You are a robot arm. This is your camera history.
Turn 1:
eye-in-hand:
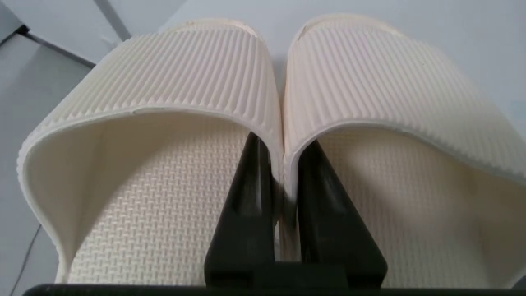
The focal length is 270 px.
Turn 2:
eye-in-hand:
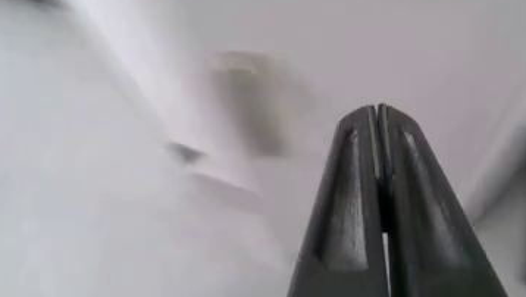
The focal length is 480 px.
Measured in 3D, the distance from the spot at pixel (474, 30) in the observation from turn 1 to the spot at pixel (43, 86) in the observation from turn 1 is 6ft.
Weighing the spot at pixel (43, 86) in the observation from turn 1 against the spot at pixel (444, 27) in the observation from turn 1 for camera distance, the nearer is the spot at pixel (444, 27) in the observation from turn 1.
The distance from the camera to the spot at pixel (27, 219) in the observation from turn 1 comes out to 4ft.
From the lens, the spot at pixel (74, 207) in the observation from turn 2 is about 4ft away.
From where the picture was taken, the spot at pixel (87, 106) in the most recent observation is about 4ft away.
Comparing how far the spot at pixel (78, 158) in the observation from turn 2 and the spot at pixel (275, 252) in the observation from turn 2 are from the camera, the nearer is the spot at pixel (275, 252) in the observation from turn 2.
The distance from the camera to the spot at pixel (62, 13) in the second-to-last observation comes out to 4ft.
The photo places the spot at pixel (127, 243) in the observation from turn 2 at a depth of 4ft.
